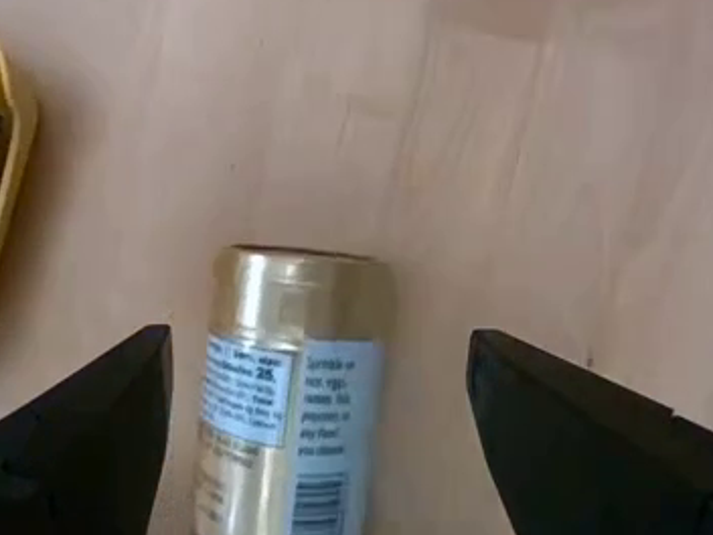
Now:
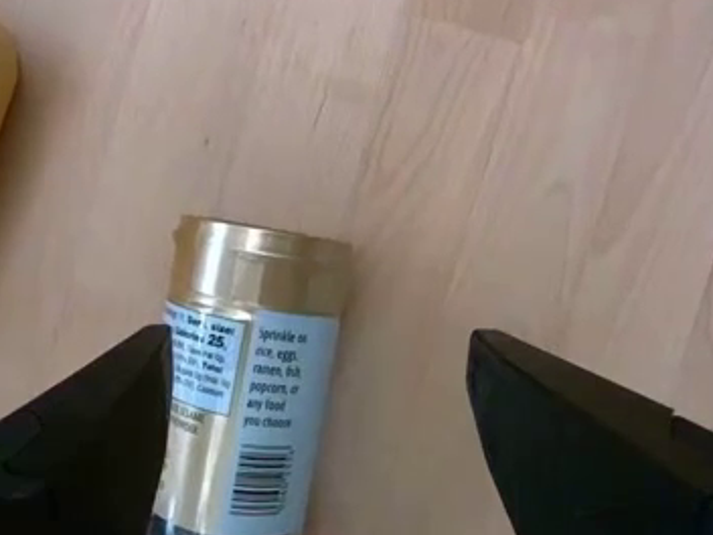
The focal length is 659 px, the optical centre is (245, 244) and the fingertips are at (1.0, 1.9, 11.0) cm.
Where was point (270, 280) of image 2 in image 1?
[313, 309]
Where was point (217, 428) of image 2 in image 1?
[272, 461]
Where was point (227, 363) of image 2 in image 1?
[278, 395]
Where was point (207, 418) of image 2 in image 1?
[260, 451]
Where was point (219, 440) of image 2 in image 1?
[275, 473]
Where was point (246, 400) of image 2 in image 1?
[299, 431]
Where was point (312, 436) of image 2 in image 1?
[365, 460]
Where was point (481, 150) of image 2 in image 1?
[508, 156]
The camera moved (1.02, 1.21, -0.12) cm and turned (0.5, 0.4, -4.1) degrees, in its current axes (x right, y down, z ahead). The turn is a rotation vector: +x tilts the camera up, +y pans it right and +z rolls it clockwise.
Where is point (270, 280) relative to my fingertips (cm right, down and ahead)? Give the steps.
Match in image 1: (313, 309)
Lens distortion: small
With the camera's turn undone = (313, 309) rotated by (-0.5, -0.4, 4.1) degrees = (303, 319)
Shift in y = 319 − 280 = 39 px
Pixels from centre = 319 − 244 = 75 px
Depth = (focal length × move down − pixels from centre × move ahead) / shift = (659 × 1.21 − 75 × (-0.12)) / 39 = (797.39 − (-9)) / 39 = 806.39 / 39 = 20.7 cm
Right of the camera = (x − centre x) × depth / focal length = (270 − 245) × 20.7 / 659 = 0.8 cm
Down from the camera = (y − centre y) × depth / focal length = (280 − 244) × 20.7 / 659 = 1.1 cm
Offset = (right, down, depth) − fingertips = (0.8, 1.1, 20.7) − (1.0, 1.9, 11.0) = (-0.2, -0.8, 9.7) cm
Between the fingers? no
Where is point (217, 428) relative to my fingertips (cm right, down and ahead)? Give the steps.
Match in image 1: (272, 461)
Lens distortion: small
With the camera's turn undone = (272, 461) rotated by (-0.5, -0.4, 4.1) degrees = (252, 469)
Shift in y = 469 − 428 = 41 px
Pixels from centre = 469 − 244 = 225 px
Depth = (focal length × move down − pixels from centre × move ahead) / shift = (659 × 1.21 − 225 × (-0.12)) / 41 = (797.39 − (-27)) / 41 = 824.39 / 41 = 20.1 cm
Right of the camera = (x − centre x) × depth / focal length = (217 − 245) × 20.1 / 659 = -0.9 cm
Down from the camera = (y − centre y) × depth / focal length = (428 − 244) × 20.1 / 659 = 5.6 cm
Offset = (right, down, depth) − fingertips = (-0.9, 5.6, 20.1) − (1.0, 1.9, 11.0) = (-1.9, 3.7, 9.1) cm
Between the fingers? no
